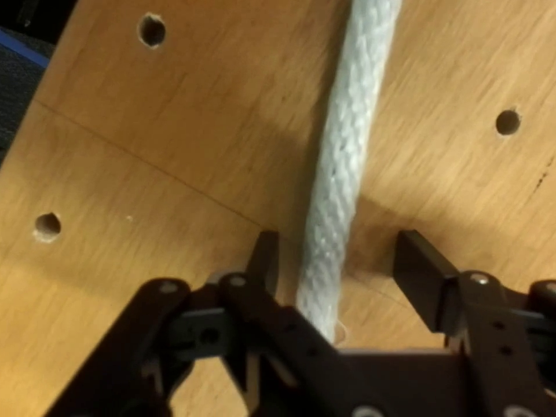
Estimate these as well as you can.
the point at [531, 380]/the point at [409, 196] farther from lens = The point at [409, 196]
